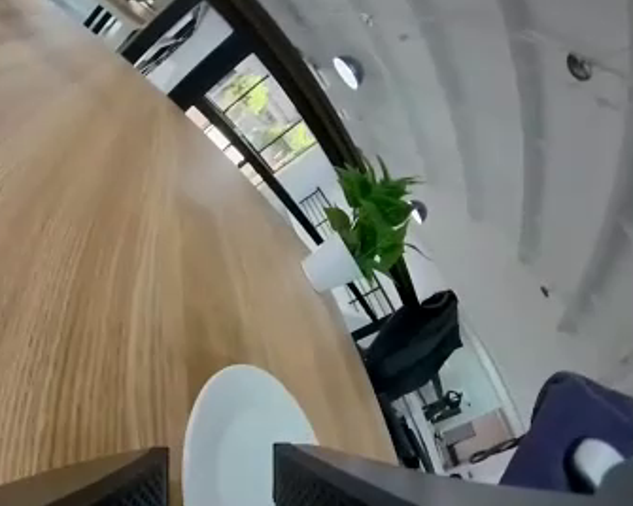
Input: Please report the distance between the lens and pixel x=237, y=318.
A: 363 mm
B: 218 mm
C: 605 mm
Output: B: 218 mm
Input: How far does the camera sit from pixel x=125, y=403?
A: 20 mm
B: 86 mm
C: 177 mm
D: 41 mm
Output: B: 86 mm
Input: Estimate how far from the lens pixel x=31, y=457 is.
A: 41 mm
B: 88 mm
Output: A: 41 mm
